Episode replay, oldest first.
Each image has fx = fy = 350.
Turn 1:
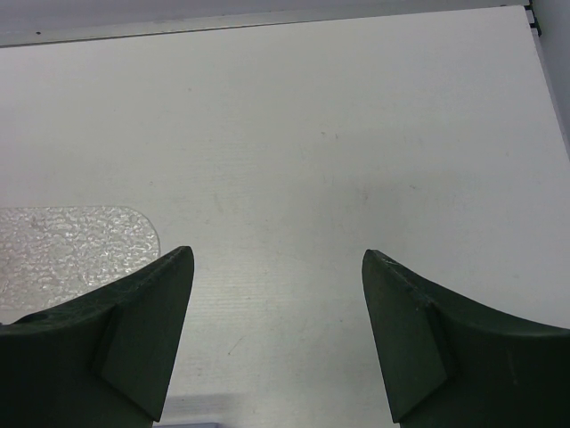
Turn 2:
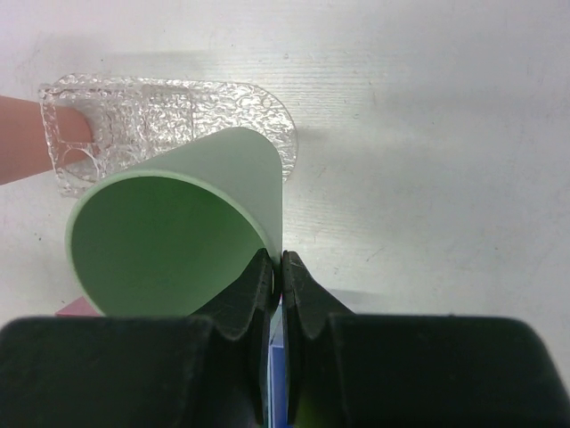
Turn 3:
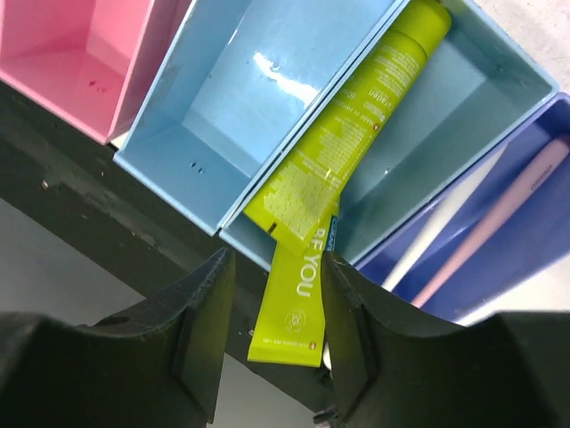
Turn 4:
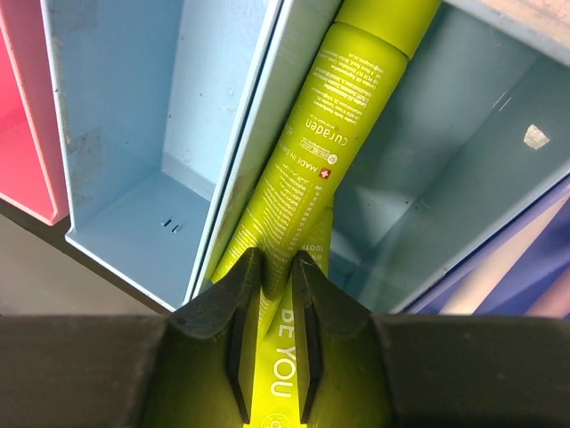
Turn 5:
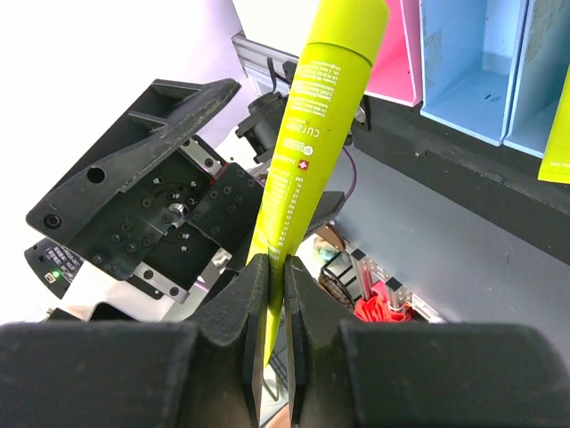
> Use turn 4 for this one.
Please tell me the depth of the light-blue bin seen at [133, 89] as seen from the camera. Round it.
16 centimeters.
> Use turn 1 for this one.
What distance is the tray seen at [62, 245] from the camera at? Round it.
40 centimeters.
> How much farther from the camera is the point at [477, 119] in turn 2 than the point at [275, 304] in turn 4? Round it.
15 centimeters.
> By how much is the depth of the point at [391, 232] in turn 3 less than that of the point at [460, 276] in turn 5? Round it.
38 centimeters.
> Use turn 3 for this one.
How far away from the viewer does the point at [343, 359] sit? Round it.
9 centimeters.
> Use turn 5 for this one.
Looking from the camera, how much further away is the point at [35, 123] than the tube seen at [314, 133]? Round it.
49 centimeters.
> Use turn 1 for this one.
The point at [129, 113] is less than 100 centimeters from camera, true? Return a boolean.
True
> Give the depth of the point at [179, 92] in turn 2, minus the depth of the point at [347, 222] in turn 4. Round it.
16 centimeters.
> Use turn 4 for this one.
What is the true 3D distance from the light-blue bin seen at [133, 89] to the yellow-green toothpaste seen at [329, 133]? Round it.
10 centimeters.
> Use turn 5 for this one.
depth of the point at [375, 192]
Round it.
64 centimeters.
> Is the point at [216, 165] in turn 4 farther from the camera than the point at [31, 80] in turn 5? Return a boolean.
False
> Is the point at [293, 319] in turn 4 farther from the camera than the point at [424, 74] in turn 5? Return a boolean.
False
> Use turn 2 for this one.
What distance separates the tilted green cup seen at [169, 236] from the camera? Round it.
19 centimeters.
